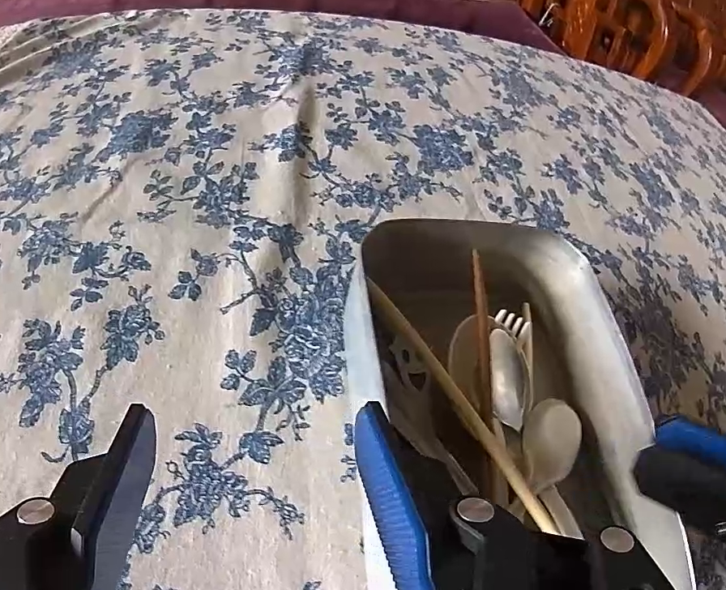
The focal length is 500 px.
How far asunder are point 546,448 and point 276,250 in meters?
0.17

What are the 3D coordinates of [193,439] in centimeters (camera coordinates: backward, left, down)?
(-19.6, 7.0, 6.2)

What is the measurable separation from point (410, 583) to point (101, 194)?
0.29 meters

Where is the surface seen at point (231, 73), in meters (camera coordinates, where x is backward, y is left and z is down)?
(-0.398, 0.109, -0.196)

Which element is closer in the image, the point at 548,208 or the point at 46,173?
the point at 46,173

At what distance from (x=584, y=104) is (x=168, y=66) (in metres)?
0.44

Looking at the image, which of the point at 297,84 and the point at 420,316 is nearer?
the point at 420,316

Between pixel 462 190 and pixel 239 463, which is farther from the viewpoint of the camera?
pixel 462 190

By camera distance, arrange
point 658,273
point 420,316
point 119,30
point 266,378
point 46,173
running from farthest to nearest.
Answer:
point 119,30 → point 658,273 → point 46,173 → point 420,316 → point 266,378

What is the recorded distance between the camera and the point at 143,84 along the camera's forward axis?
36.9 cm

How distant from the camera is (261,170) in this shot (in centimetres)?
31.4

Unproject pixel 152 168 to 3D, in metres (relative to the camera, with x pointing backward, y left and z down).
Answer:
(-0.299, 0.136, -0.084)

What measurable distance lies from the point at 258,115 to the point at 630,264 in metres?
0.30

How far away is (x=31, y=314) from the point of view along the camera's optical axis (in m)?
0.21

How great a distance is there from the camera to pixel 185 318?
0.23m

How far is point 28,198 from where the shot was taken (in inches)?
10.40

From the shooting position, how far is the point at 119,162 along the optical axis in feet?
0.97

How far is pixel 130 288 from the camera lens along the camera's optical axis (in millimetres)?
237

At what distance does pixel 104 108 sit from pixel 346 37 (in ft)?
0.89

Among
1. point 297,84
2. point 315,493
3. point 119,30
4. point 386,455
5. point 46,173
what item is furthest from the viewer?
point 119,30

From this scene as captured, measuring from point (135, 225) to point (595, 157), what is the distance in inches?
15.54

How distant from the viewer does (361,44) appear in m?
0.48

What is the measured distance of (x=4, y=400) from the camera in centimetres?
18.2
